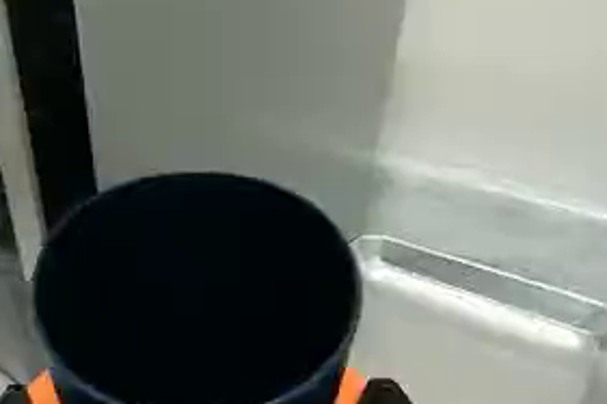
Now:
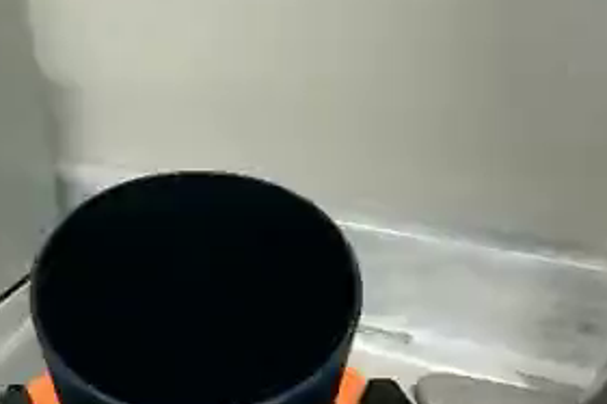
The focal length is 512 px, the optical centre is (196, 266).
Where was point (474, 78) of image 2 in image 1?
out of view
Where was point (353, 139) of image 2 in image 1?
out of view
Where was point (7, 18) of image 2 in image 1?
out of view
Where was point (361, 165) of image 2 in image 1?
out of view
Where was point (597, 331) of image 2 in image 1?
out of view
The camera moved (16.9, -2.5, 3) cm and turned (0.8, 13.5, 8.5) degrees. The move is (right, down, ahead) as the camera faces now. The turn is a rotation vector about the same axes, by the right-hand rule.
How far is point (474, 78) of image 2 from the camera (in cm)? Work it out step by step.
Match in image 1: out of view, so can't triangulate
Depth by eye ≈ 36.7 cm
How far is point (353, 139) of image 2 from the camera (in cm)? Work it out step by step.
Match in image 1: out of view, so can't triangulate
Depth by eye ≈ 42.1 cm
